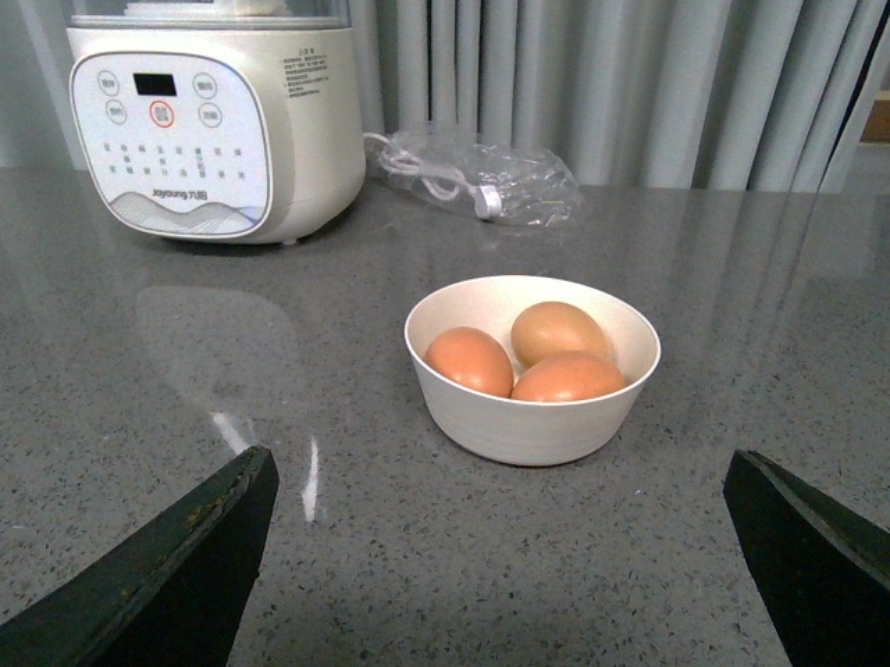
side offset from the gripper to the appliance at (216, 125)	left: 174 mm
forward gripper travel left to the appliance at (216, 125)	342 mm
